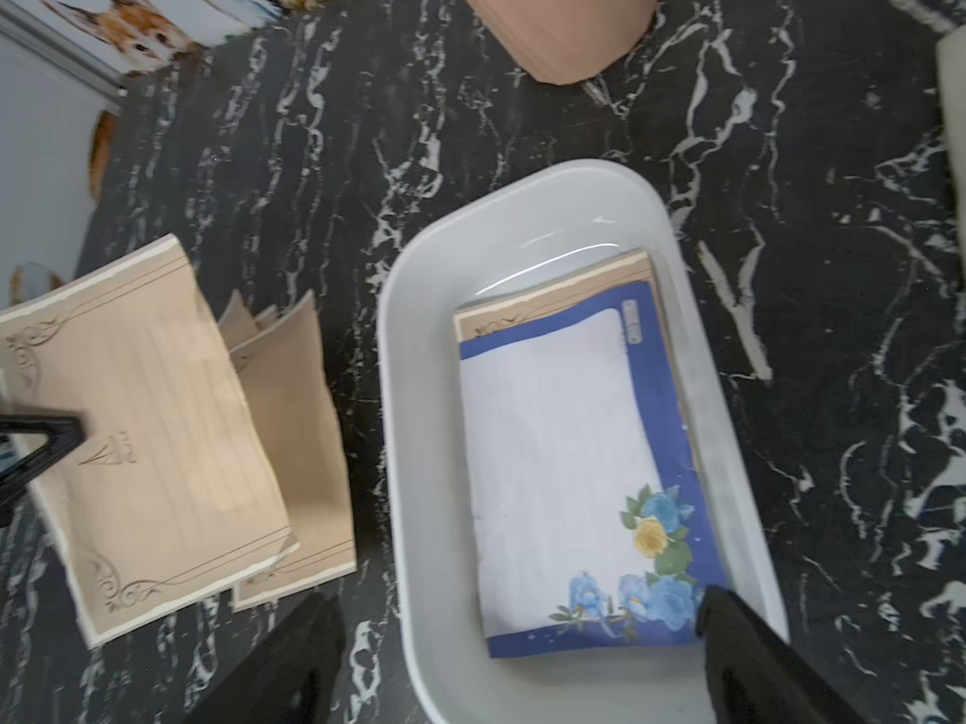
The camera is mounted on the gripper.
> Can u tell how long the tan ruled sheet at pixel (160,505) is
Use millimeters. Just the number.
183
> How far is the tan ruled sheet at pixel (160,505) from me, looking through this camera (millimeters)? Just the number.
260
